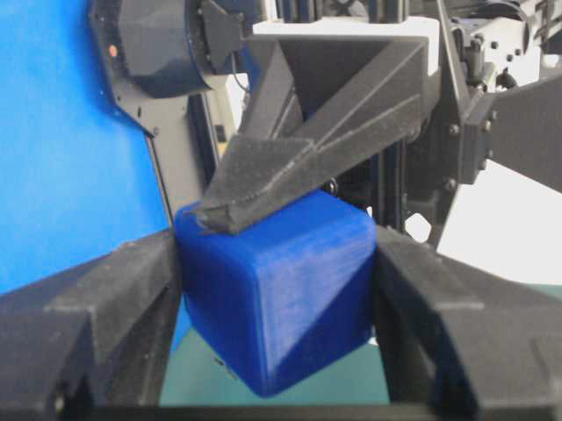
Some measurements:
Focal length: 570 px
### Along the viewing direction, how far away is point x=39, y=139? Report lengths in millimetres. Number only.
474

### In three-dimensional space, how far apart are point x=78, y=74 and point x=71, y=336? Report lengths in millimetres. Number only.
486

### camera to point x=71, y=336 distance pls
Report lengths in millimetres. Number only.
85

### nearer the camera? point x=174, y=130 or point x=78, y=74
point x=78, y=74

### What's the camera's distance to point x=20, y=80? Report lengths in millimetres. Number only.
453

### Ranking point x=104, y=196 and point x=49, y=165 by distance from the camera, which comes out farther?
point x=104, y=196

